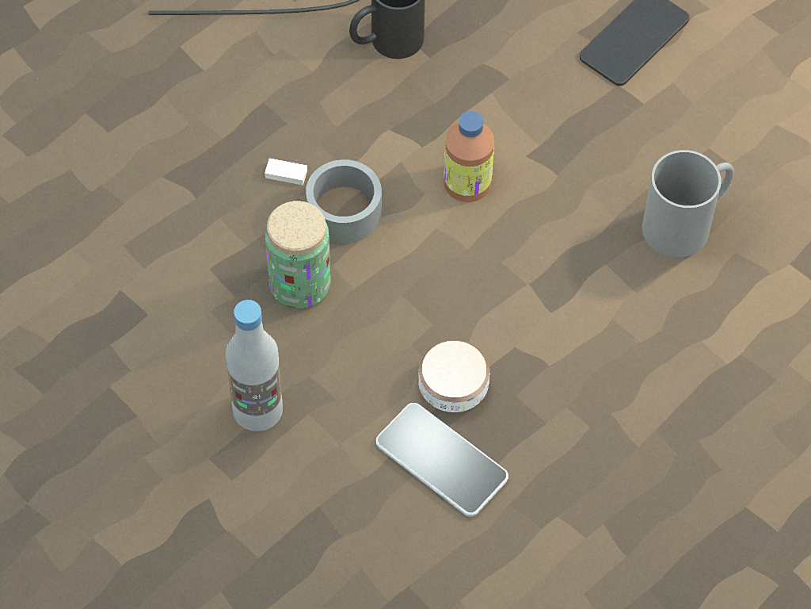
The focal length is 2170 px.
1. How far would I have to move to get from the phone at (x=633, y=39) to the can at (x=454, y=376) in a straight line? Give it in m. Leave out the unit.
0.58
2. How far does the camera sit from the spot at (x=679, y=469)? Give it in m. Leave out the unit.
2.57
3. Tell me if the phone at (x=633, y=39) is beyond 2 meters from the camera. Yes or no?
yes
4. Give me the depth of the can at (x=454, y=376). Give it in m. Leave out the unit.
2.59
5. Distance of the block at (x=286, y=171) from the lens? Give it in m. Leave out the unit.
2.76
6. Could you tell me how far apart the block at (x=286, y=171) and the bottle at (x=253, y=370) really are? Give it in m. Leave out the unit.
0.39
7. distance camera the spot at (x=192, y=608)
Give it in m. Leave out the unit.
2.47
8. Tell me the distance from the camera to the spot at (x=643, y=52). Give it in m. Leave out the unit.
2.87
